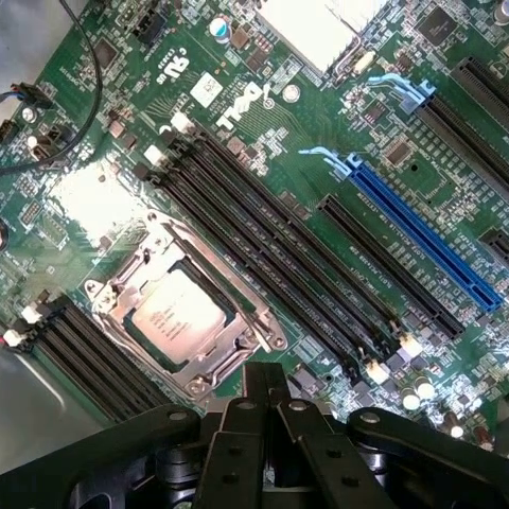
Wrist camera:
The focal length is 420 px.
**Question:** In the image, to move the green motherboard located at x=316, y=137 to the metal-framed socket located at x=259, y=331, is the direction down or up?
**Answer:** down

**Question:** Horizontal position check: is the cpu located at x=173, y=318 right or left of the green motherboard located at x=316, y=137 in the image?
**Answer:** left

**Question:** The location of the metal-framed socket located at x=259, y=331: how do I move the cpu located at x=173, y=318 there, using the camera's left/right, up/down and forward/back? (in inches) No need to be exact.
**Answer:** right 2, down 0 and back 0

